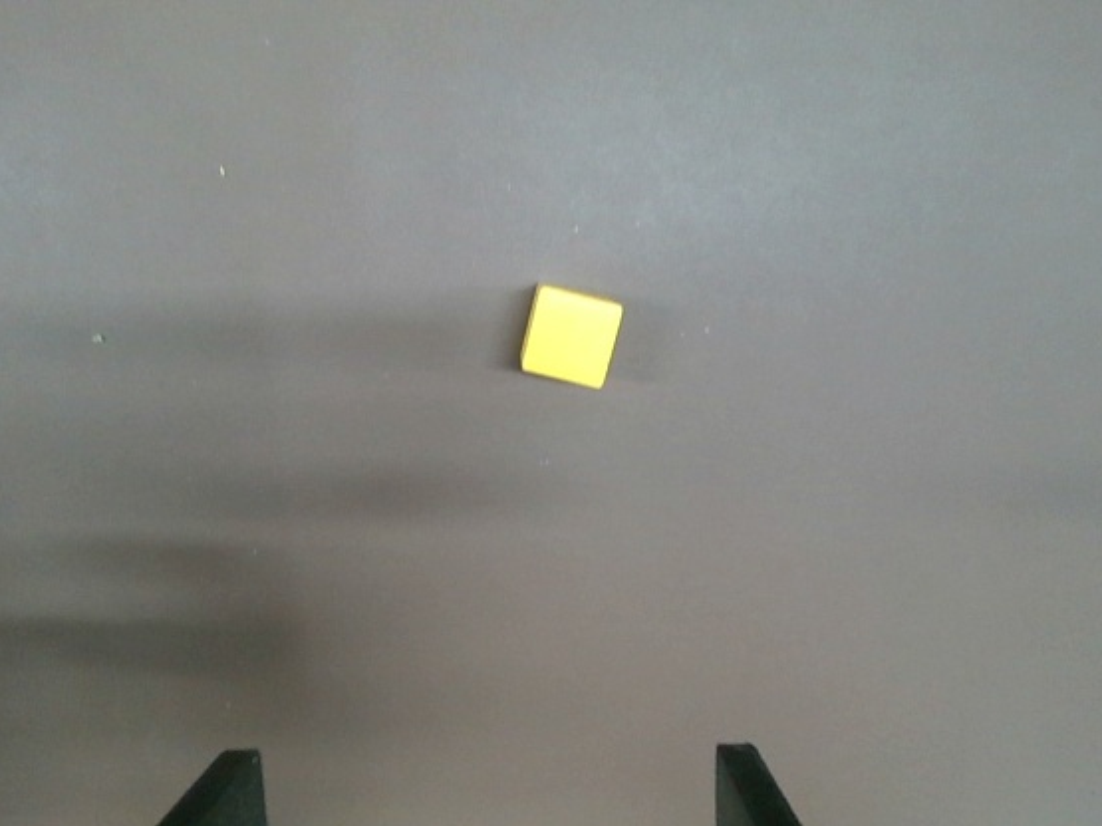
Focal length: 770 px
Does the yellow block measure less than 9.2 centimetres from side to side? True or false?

True

